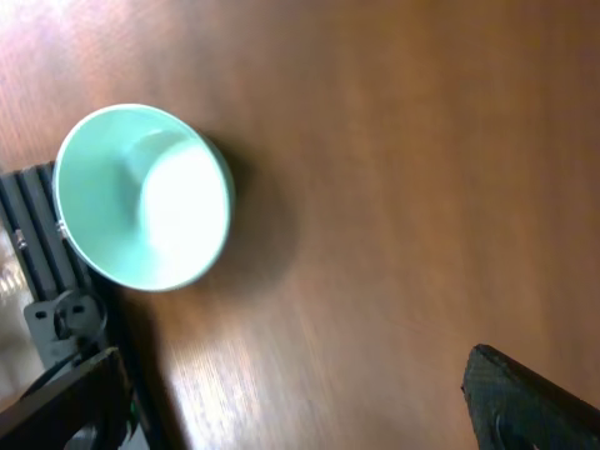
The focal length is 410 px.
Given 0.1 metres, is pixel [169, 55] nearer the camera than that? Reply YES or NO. NO
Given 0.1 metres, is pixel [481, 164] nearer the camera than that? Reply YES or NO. NO
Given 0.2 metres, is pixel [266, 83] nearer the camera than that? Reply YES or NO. NO
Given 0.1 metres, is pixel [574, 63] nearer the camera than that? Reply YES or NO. NO
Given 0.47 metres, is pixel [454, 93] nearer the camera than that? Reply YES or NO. YES
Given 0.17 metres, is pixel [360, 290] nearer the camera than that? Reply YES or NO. NO
